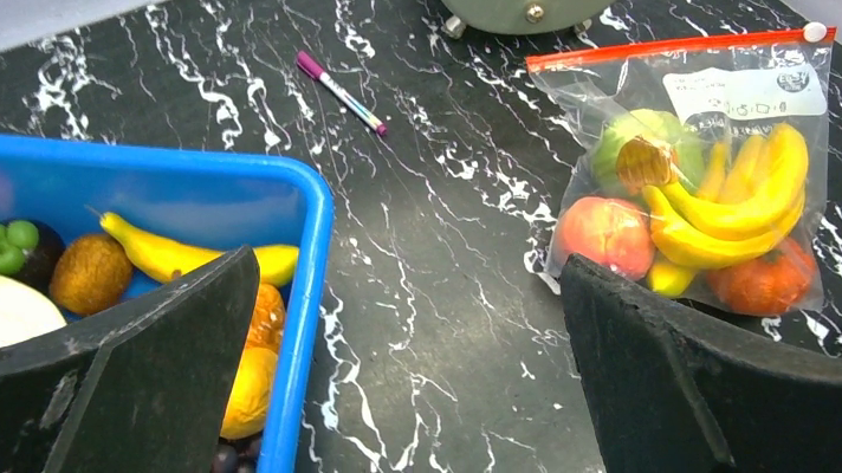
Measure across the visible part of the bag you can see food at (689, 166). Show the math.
Real span ≈ 22.9 cm
Edges: (680, 40), (700, 300)
Apparent span = √((700 - 680)² + (300 - 40)²) = 261 px
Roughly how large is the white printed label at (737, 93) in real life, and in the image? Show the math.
Real span ≈ 13.4 cm
Edges: (669, 97), (823, 89)
Apparent span = √((823 - 669)² + (97 - 89)²) = 154 px
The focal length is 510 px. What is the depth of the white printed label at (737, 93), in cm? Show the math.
Distance = focal length × real span / apparent span = 510 × 13.4 / 154 = 44.4 cm
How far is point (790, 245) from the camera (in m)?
0.405
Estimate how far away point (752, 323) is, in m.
0.445
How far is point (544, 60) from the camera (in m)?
0.457
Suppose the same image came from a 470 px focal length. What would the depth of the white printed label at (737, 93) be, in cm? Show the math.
Distance = focal length × real span / apparent span = 470 × 13.4 / 154 = 40.9 cm
